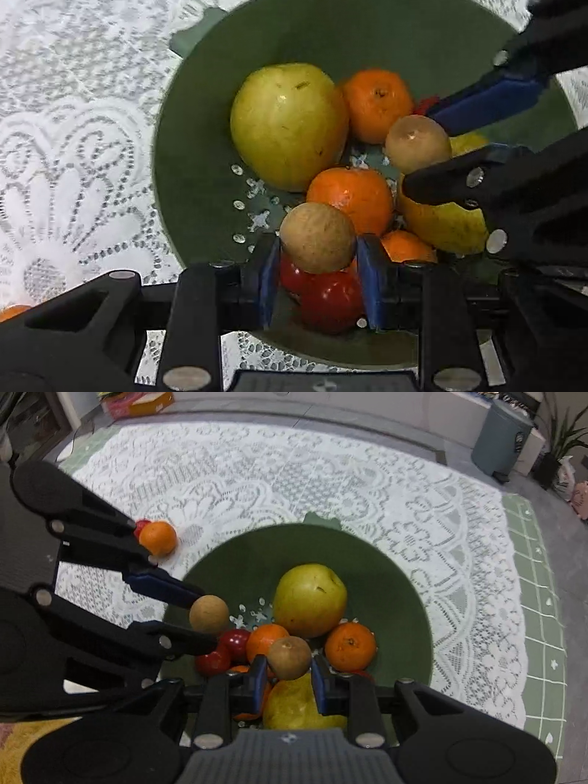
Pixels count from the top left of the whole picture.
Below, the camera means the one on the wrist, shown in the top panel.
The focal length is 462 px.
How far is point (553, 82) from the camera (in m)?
0.213
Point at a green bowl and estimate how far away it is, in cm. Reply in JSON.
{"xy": [353, 12], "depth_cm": 25.6}
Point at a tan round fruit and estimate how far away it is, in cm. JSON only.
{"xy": [319, 236], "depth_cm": 14.8}
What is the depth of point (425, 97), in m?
0.282
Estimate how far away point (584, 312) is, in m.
0.078
